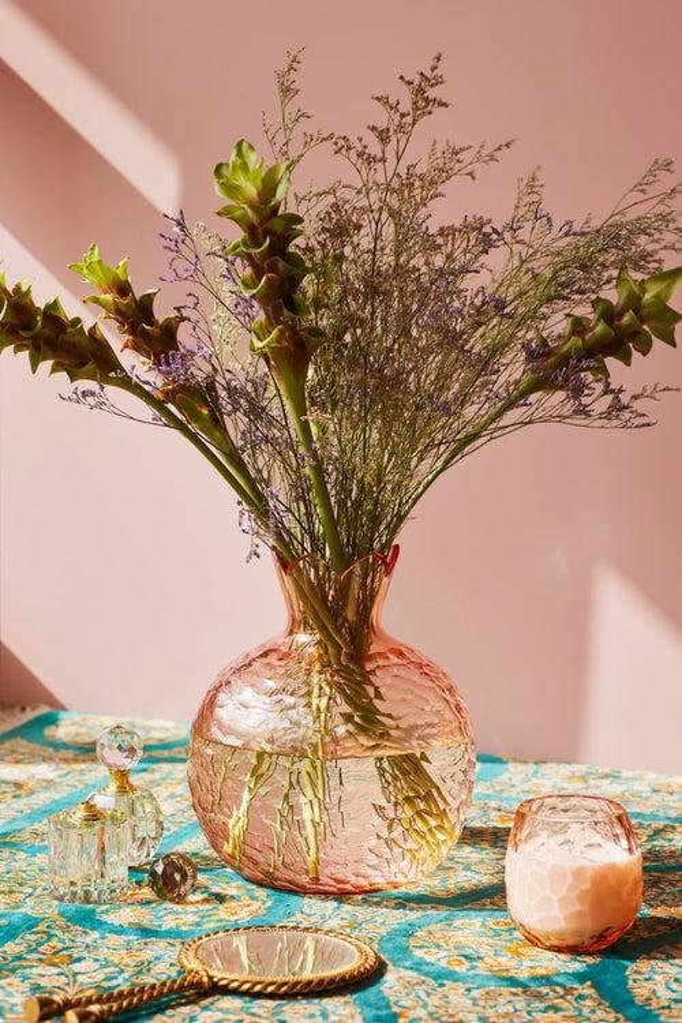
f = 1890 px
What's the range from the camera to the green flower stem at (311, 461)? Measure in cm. 116.0 cm
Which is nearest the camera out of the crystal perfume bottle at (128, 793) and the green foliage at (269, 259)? the green foliage
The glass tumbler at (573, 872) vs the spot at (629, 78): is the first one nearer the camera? yes
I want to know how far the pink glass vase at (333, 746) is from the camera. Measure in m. 1.170 m
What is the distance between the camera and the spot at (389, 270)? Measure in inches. 46.9 in
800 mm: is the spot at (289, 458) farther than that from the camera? yes
